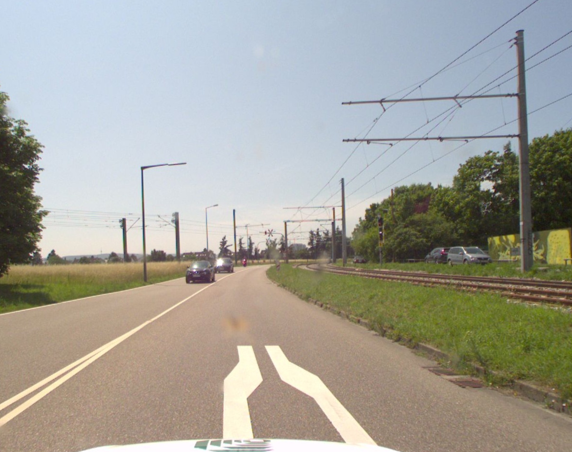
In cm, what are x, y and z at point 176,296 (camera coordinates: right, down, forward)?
(-518, 324, 2095)

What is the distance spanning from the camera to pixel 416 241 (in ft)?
201

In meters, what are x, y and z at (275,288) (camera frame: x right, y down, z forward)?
(-0.77, 3.48, 26.21)

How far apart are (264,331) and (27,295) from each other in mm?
14907

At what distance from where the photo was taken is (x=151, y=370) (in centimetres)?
643

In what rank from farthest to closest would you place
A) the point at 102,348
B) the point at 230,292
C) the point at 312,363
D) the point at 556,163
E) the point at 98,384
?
1. the point at 556,163
2. the point at 230,292
3. the point at 102,348
4. the point at 312,363
5. the point at 98,384

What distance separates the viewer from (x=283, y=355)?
7643 millimetres

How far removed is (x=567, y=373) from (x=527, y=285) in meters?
11.4

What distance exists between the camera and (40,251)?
72.0ft

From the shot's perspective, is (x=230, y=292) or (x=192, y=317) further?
(x=230, y=292)

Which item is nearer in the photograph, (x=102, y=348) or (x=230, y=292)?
(x=102, y=348)

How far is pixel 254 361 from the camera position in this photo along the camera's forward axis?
23.5 ft

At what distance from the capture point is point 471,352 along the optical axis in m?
6.57

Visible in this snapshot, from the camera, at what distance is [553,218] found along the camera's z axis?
2368 inches

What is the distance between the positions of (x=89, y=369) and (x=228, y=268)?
148 feet

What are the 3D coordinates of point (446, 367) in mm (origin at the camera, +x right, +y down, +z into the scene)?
(2301, 2089, 7141)

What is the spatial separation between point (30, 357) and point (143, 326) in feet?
12.9

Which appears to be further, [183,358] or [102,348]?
[102,348]

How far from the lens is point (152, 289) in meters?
26.4

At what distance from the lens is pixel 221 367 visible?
22.5 feet

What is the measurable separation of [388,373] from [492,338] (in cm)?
188

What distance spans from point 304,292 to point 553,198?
153 ft

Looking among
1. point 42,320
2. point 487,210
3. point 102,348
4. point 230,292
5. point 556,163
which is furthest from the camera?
point 487,210
